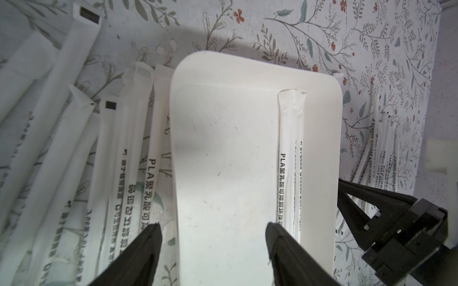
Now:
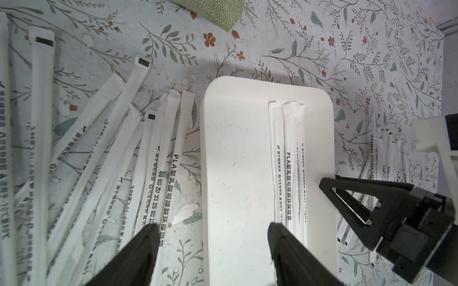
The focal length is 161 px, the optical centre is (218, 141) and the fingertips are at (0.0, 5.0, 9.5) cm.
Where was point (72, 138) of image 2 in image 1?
out of view
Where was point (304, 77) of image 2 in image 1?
[312, 50]
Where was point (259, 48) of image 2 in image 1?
[263, 7]
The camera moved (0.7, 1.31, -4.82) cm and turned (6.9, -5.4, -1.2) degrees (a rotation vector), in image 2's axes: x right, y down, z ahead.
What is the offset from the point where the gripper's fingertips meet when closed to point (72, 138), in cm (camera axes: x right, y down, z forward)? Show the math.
Same point in image 1: out of view, so can't triangulate
Depth ≈ 13.9 cm
Right of the camera = (x − centre x) × depth / focal length = (72 − 218) × 13.9 / 161 = -12.6 cm
Down from the camera = (y − centre y) × depth / focal length = (138 − 141) × 13.9 / 161 = -0.3 cm
From the fingertips = (right, down, depth) − fingertips = (-12.6, -0.3, 13.9) − (0.0, 5.0, 9.5) = (-12.6, -5.3, 4.4) cm
If I closed now, would that point be between the fingertips? no
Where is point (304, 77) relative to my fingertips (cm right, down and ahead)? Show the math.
Same point in image 1: (312, 50)
Lens distortion: small
Corrected for the turn = (312, 50) rotated by (-6.9, 5.4, 1.2) degrees = (329, 72)
Parallax in x = 329 − 304 = 25 px
Pixels from centre = 329 − 218 = 111 px
Depth = (focal length × move right − pixels from centre × move ahead) / parallax = (161 × 0.7 − 111 × (-4.82)) / 25 = (112.7 − (-535.02)) / 25 = 647.72 / 25 = 25.9 cm
Right of the camera ≈ 13.9 cm
Down from the camera ≈ -9.7 cm
From the fingertips = (right, down, depth) − fingertips = (13.9, -9.7, 25.9) − (0.0, 5.0, 9.5) = (13.9, -14.7, 16.4) cm
If I closed now, would that point be between the fingertips? no
